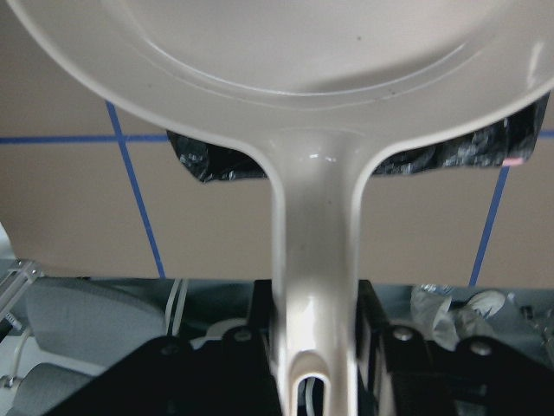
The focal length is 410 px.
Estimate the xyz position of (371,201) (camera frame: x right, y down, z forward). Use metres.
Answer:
(0.123, -0.007, 0.570)

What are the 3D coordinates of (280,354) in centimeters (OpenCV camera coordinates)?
(-0.1, 5.1, 13.9)

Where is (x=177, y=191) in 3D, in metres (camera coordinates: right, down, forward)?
(-0.153, -0.021, 0.584)

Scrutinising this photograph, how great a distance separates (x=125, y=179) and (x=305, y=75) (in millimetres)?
461

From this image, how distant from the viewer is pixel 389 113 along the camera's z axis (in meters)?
0.160

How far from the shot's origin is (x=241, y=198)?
0.582 metres

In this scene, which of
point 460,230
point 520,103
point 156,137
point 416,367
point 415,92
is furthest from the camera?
point 460,230

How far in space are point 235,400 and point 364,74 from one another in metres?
0.144

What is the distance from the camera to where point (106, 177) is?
1.893 feet

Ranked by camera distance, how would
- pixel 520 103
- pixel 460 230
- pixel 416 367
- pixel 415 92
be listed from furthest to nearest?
pixel 460 230 → pixel 415 92 → pixel 520 103 → pixel 416 367

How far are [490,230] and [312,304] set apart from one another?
0.528 m

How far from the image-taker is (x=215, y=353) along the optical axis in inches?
4.01

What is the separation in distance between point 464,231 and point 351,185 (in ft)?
1.678

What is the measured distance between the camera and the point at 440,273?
0.644 meters

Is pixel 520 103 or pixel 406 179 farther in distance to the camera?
pixel 406 179

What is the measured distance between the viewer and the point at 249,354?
0.098 m

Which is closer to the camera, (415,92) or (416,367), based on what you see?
(416,367)

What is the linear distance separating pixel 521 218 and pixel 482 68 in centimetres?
48.3

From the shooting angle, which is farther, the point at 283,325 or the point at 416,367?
the point at 283,325

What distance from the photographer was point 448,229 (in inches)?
23.13

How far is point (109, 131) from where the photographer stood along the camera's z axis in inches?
20.88

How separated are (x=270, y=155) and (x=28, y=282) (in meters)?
0.717

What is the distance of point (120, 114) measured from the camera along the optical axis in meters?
0.515
